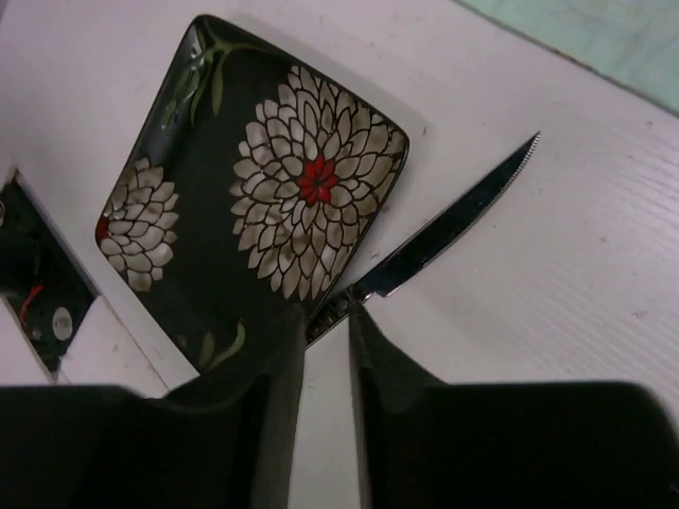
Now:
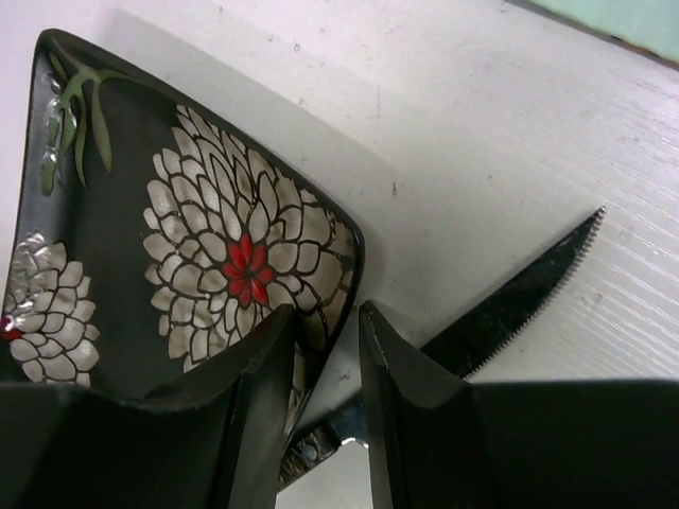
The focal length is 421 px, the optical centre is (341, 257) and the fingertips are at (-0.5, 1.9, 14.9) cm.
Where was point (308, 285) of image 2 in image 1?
[364, 181]
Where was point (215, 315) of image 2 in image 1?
[285, 214]
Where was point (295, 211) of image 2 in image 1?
[363, 133]
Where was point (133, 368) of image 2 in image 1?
[202, 263]
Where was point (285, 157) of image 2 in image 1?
[363, 98]
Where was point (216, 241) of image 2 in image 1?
[296, 162]
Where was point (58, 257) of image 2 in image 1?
[156, 178]
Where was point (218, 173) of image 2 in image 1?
[307, 115]
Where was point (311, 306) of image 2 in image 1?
[364, 194]
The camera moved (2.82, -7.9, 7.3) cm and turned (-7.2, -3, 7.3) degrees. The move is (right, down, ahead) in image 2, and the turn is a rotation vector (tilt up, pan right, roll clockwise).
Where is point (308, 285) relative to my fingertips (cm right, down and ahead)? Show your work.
Same point in image 1: (364, 181)
Lens distortion: small
With the camera's turn undone = (364, 181) rotated by (7.2, 3, -7.3) degrees = (374, 121)
Disparity in y = 121 - 285 = -164 px
Pixels from centre = 121 - 257 = -136 px
Depth = (focal length * move down - pixels from centre * move ahead) / disparity = (421 * (-7.9) - (-136) * 7.3) / (-164) = (-3325.9 - (-992.8)) / (-164) = -2333.1 / (-164) = 14.2 cm
Right of the camera = (x - centre x) * depth / focal length = (308 - 341) * 14.2 / 421 = -1.1 cm
Down from the camera = (y - centre y) * depth / focal length = (285 - 257) * 14.2 / 421 = 0.9 cm
Offset = (right, down, depth) - fingertips = (-1.1, 0.9, 14.2) - (-0.5, 1.9, 14.9) = (-0.6, -1.0, -0.7) cm
Would the fingertips close on that exact spot? maybe
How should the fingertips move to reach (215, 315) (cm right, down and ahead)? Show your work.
Same point in image 1: (285, 214)
Lens distortion: small
With the camera's turn undone = (285, 214) rotated by (7.2, 3, -7.3) degrees = (298, 166)
Disparity in y = 166 - 315 = -149 px
Pixels from centre = 166 - 257 = -91 px
Depth = (focal length * move down - pixels from centre * move ahead) / disparity = (421 * (-7.9) - (-91) * 7.3) / (-149) = (-3325.9 - (-664.3)) / (-149) = -2661.6 / (-149) = 17.9 cm
Right of the camera = (x - centre x) * depth / focal length = (215 - 341) * 17.9 / 421 = -5.4 cm
Down from the camera = (y - centre y) * depth / focal length = (315 - 257) * 17.9 / 421 = 2.5 cm
Offset = (right, down, depth) - fingertips = (-5.4, 2.5, 17.9) - (-0.5, 1.9, 14.9) = (-4.9, 0.6, 3.0) cm
Would the fingertips close on that exact spot? no
